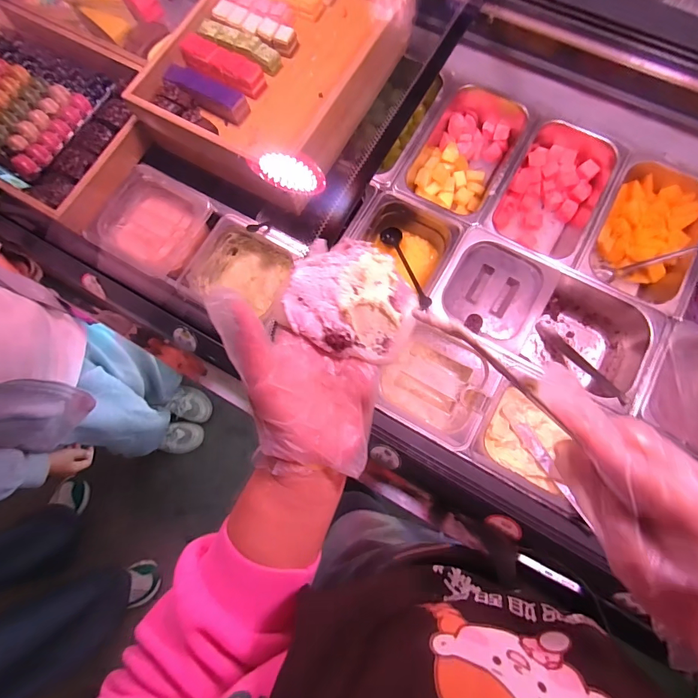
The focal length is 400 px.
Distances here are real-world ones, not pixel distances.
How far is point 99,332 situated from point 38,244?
0.208 meters

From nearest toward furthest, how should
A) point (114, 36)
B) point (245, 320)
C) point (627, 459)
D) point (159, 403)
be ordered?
point (627, 459), point (245, 320), point (114, 36), point (159, 403)

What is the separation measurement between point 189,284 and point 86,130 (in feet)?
1.106

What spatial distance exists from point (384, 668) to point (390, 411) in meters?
0.358

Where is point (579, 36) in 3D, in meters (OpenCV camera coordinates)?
(0.350, -0.475, 0.568)

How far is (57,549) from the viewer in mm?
1253

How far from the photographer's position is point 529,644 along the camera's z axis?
0.919ft

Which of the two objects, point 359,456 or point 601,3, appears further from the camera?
point 601,3

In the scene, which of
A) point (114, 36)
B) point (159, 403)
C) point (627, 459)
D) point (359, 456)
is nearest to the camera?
point (627, 459)

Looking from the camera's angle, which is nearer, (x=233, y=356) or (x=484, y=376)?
(x=233, y=356)

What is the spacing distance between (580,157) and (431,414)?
54.0 cm

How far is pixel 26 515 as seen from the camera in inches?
50.40

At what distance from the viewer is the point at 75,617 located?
107.5 cm

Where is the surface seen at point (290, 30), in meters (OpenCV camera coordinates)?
(-0.095, -0.524, 0.623)

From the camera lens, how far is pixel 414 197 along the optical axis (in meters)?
0.667

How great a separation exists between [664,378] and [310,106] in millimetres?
682

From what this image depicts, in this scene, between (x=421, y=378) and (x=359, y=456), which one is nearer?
(x=359, y=456)

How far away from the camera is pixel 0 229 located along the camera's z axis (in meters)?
0.731

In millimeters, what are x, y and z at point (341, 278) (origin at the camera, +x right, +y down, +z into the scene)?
(-5, -58, 319)

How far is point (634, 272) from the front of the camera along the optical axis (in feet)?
2.253

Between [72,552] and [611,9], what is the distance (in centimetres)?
179.6

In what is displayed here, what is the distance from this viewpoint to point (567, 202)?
703 millimetres

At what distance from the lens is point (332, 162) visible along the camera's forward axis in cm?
67.5
